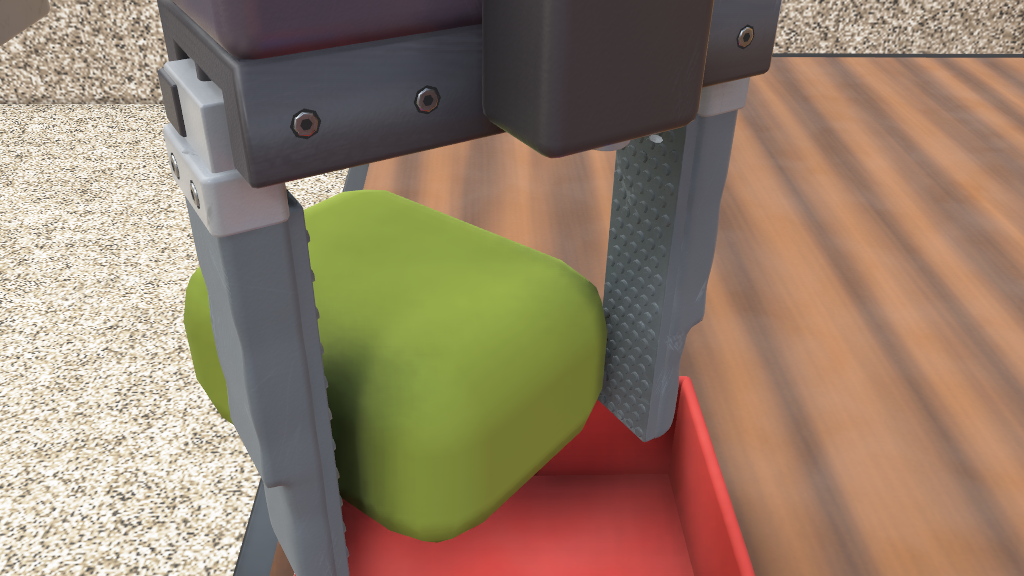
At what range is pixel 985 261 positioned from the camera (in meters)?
0.479

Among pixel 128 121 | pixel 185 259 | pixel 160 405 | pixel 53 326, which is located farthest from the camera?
pixel 128 121

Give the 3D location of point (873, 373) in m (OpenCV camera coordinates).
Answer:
(0.163, 0.039, 0.394)

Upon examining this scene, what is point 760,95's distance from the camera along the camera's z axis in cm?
69.0

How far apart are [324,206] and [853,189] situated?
407mm

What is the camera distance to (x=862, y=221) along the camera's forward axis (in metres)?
0.516

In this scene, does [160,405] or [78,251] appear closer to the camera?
[160,405]

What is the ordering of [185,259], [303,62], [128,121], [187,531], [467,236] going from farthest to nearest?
[128,121], [185,259], [187,531], [467,236], [303,62]

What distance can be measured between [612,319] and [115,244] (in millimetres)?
2063

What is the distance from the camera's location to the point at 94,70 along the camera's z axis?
9.015 ft

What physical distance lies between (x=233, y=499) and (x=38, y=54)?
1982 mm

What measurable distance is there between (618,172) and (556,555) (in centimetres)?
14.5

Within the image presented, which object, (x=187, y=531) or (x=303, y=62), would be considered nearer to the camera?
(x=303, y=62)

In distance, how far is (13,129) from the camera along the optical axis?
2.626 metres

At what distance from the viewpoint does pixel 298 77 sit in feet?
0.423

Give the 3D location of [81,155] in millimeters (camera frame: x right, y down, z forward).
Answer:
(-1220, -375, 2477)

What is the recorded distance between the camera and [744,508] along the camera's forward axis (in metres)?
0.325

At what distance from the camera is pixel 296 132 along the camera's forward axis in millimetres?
133

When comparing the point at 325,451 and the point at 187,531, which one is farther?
the point at 187,531

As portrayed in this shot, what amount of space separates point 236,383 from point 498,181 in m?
0.394

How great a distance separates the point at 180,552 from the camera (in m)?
1.302

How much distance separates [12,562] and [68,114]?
1848 mm

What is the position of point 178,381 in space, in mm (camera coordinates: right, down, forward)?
(-625, 175, 1638)
